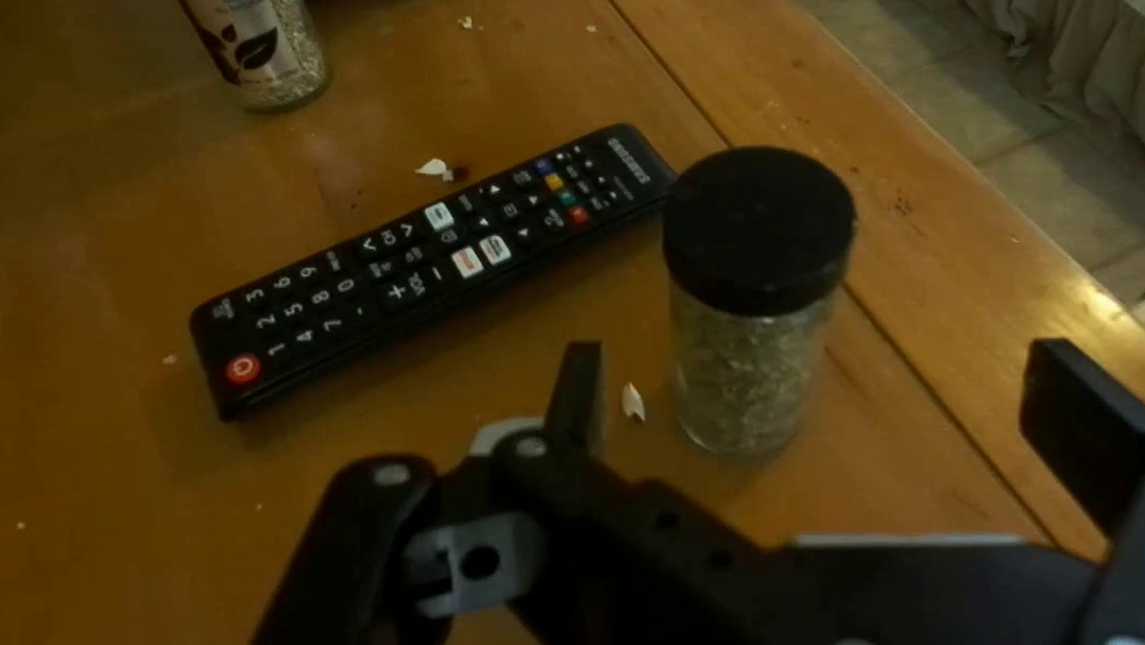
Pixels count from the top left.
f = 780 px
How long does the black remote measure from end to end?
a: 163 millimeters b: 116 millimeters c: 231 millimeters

a

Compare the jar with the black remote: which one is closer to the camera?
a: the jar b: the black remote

a

